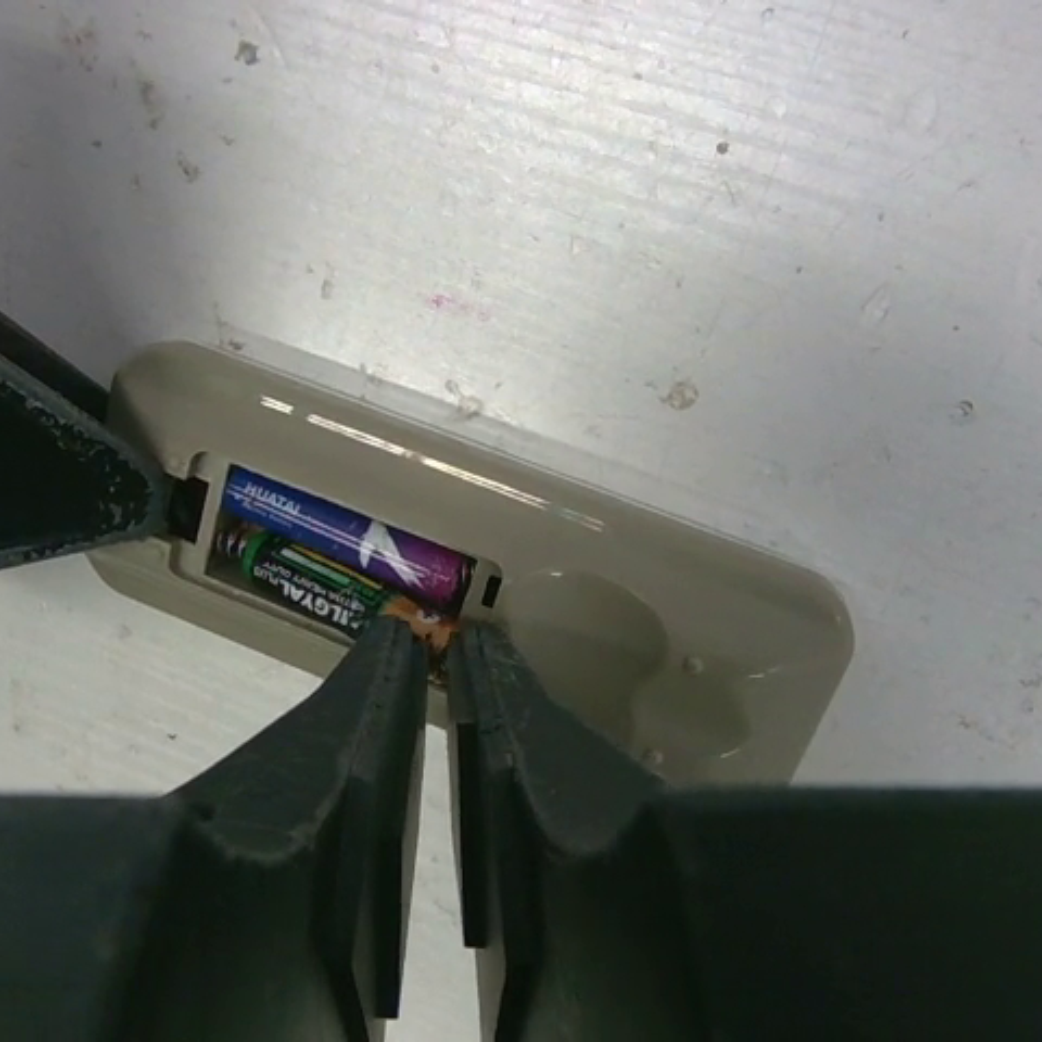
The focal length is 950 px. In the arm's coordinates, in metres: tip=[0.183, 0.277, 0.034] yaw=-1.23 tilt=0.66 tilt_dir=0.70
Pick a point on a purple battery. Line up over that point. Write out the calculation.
Purple battery: pixel (374, 548)
Where the gripper would land: (441, 625)
Gap right in the image ≈ -0.012 m
Gap up in the image ≈ 0.012 m
Image right, in the arm's axes = (cos(yaw), sin(yaw)) = (cos(-1.23), sin(-1.23)) = (0.334, -0.942)
Image up, in the arm's axes = (-sin(yaw), cos(yaw)) = (0.942, 0.334)
Move = gap right × image right + gap up × image up = -0.012 × (0.334, -0.942) + 0.012 × (0.942, 0.334) = (0.007, 0.015) m
New position = tip + move = (0.183, 0.277) + (0.007, 0.015) = (0.190, 0.292) m
Length of the move = √(0.007² + 0.015²) = 0.017 m
Lined up to begin with (within 0.02 m)? 0.017 < 0.02, so yes
